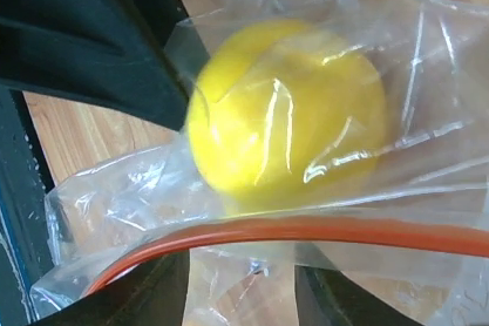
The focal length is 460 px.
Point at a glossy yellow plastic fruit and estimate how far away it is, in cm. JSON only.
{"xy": [289, 126], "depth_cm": 14.0}
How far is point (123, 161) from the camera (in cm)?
28.3
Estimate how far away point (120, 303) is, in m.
0.092
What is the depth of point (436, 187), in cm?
17.1
